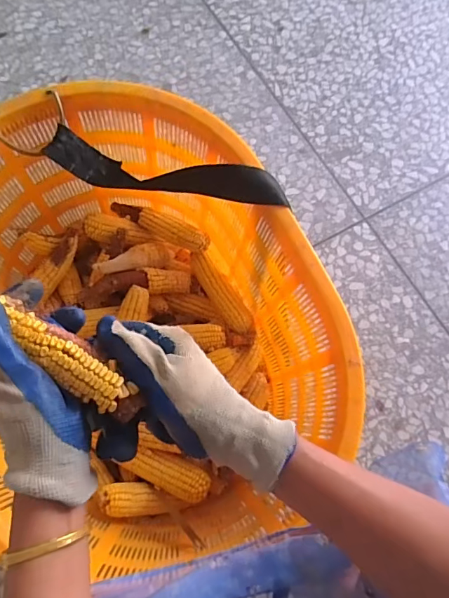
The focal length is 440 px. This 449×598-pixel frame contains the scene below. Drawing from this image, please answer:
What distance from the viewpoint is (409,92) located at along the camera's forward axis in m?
1.062

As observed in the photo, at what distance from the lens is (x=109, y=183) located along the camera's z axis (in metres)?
0.627

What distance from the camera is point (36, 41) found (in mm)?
1053

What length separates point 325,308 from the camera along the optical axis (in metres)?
0.532

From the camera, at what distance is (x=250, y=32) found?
1094 millimetres

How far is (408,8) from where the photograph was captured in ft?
3.782

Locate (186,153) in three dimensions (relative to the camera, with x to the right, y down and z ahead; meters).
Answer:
(-0.056, -0.213, 0.667)

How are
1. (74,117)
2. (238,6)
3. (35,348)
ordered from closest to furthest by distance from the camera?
1. (35,348)
2. (74,117)
3. (238,6)

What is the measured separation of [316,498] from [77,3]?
1.236 meters

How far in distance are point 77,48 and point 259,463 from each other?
1.084 metres

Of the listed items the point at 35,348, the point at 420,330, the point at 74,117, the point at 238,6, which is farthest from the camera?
the point at 238,6

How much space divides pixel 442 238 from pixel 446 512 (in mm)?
767

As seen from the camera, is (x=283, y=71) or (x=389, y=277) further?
(x=283, y=71)

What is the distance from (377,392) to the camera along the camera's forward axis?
828 mm

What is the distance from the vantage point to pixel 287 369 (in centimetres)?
68.0

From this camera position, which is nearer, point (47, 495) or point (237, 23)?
point (47, 495)

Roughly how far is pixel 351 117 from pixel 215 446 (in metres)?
0.933

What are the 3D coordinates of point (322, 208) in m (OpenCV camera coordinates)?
(0.201, -0.185, 0.946)

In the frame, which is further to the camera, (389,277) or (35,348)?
(389,277)

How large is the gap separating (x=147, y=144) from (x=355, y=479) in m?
0.569

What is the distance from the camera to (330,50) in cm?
108.9

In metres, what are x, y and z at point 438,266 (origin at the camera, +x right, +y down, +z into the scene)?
(0.427, -0.062, 0.919)

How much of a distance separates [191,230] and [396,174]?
1.623 ft
